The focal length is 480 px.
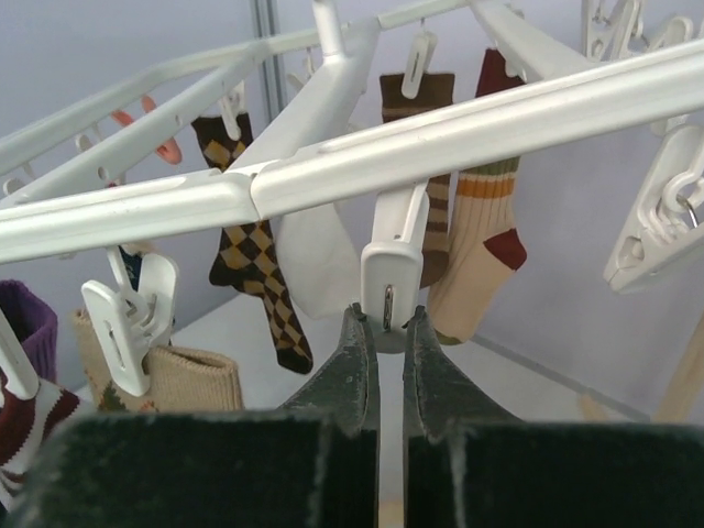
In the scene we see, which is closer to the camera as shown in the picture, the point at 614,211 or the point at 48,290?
the point at 614,211

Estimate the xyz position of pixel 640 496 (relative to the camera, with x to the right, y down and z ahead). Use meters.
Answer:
(0.019, 0.015, 0.029)

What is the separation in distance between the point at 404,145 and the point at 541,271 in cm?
59.3

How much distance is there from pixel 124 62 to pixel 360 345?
704 mm

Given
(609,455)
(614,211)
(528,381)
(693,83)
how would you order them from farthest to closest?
(528,381)
(614,211)
(693,83)
(609,455)

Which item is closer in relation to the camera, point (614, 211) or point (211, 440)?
point (211, 440)

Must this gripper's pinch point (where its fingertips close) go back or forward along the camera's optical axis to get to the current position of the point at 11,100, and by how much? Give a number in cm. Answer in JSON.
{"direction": "forward", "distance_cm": 45.1}

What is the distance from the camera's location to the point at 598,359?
66.0 cm

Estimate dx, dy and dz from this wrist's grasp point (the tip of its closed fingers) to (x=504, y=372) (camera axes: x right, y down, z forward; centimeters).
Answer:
(22.2, 15.0, 56.2)

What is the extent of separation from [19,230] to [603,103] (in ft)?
0.60

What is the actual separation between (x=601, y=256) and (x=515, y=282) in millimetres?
137

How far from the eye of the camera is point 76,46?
625 mm

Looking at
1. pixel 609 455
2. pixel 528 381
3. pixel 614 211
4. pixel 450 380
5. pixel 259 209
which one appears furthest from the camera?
pixel 528 381

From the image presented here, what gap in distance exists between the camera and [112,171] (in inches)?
9.55

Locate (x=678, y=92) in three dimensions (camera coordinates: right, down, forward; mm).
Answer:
(82, -43, 111)

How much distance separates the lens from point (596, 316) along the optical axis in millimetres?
634

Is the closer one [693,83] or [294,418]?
[294,418]

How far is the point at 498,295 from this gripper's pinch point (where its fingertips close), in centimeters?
62.4

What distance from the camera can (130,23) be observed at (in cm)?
65.7

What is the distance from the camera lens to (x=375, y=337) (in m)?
0.12

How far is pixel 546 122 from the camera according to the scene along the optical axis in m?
0.12

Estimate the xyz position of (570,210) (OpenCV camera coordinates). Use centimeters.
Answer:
(28.7, -7.0, 59.7)

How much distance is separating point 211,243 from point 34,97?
0.34m

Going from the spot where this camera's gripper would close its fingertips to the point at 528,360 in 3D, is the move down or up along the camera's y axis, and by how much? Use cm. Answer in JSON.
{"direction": "down", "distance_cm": 13.7}

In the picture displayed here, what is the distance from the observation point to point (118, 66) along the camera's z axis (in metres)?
0.67

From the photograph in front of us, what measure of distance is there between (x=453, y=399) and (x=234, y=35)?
815 millimetres

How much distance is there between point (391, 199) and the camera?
137mm
